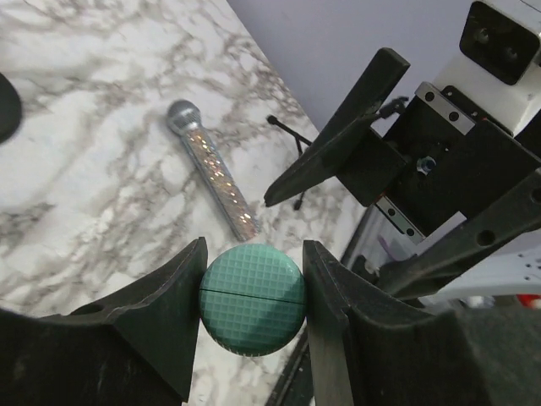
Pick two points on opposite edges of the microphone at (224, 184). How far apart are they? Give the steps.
Actual span: about 23.1 cm
Edges: (173, 102), (255, 234)
Apparent span = sqrt((255 - 173)^2 + (234 - 102)^2) = 155 px
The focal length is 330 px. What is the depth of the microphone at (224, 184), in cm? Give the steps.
Depth = focal length * actual span / apparent span = 330 * 23.1 / 155 = 49.2 cm
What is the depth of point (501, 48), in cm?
17.6
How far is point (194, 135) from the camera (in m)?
0.489
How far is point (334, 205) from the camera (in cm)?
73.3
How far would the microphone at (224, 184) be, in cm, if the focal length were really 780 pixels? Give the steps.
Depth = focal length * actual span / apparent span = 780 * 23.1 / 155 = 116.2 cm
